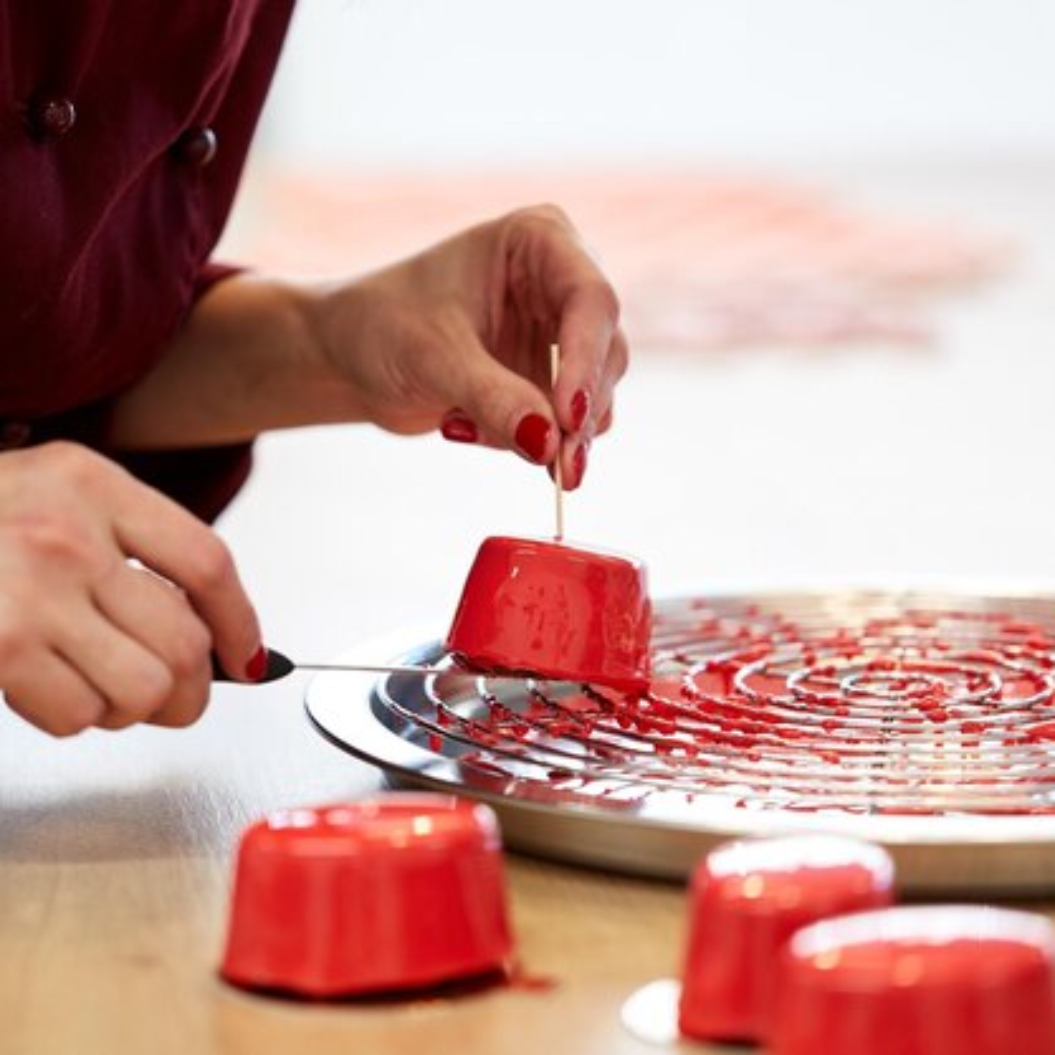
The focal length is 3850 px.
distance from camera to the mirror glaze cake at (555, 613): 4 ft
closest to lens, the red glazed cake at (368, 899) or the toothpick: the red glazed cake
